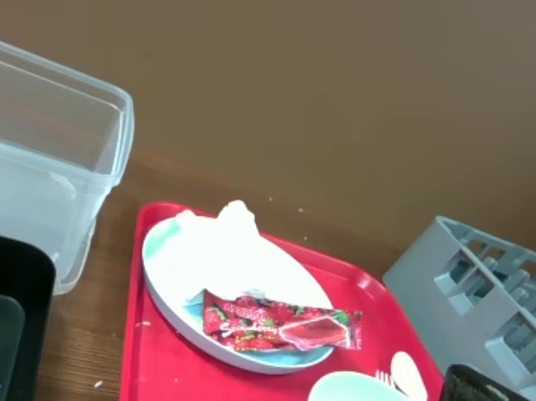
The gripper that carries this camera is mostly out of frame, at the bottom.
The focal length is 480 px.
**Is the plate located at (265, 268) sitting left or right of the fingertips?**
Right

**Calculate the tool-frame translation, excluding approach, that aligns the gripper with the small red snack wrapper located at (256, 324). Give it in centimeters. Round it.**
Right 4 centimeters and down 17 centimeters

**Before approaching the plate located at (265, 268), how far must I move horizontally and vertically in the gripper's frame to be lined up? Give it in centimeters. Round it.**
Right 6 centimeters and down 18 centimeters

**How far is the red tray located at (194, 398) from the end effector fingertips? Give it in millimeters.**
Roughly 238 millimeters

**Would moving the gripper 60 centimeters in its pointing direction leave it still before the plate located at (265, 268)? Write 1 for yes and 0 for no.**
0

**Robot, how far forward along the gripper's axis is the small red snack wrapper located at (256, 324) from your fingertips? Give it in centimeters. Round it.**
Roughly 23 centimeters

